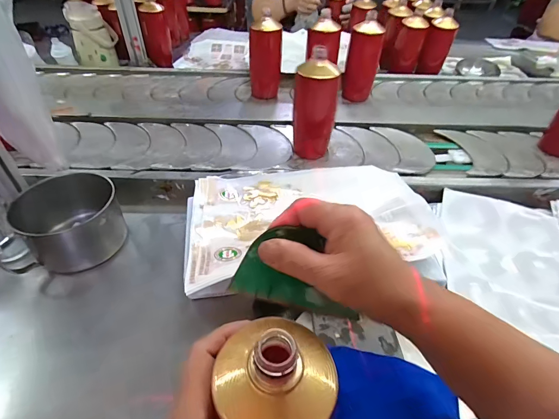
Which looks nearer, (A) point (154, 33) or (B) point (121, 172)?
(B) point (121, 172)

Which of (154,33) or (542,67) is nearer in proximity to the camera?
(154,33)

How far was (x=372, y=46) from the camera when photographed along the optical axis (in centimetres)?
79.6

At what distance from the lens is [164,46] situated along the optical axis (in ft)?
3.382

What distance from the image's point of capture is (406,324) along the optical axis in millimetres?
216

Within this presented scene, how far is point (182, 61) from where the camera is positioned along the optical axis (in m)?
1.080

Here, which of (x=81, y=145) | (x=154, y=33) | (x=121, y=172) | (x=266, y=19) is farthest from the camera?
(x=154, y=33)

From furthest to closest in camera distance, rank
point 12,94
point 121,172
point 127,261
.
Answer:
point 121,172 → point 127,261 → point 12,94

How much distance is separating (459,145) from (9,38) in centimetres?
81.1

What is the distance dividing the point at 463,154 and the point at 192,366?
0.721 m

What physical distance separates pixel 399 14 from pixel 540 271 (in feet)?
2.878

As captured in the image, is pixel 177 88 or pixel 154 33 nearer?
pixel 177 88

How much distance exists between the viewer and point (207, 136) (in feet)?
2.344

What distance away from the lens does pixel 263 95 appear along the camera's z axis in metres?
0.871

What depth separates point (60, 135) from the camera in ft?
2.203

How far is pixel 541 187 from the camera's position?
625 millimetres

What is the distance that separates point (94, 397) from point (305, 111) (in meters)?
0.578

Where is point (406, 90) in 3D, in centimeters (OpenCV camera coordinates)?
(36.5, -34.2, 93.5)

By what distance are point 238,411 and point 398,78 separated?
1049 mm

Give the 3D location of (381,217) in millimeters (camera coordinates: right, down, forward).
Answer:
(154, 12, 492)

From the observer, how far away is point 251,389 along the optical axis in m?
0.188

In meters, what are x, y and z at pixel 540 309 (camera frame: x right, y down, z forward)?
(0.351, 0.134, 0.439)

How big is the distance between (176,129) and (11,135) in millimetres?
346
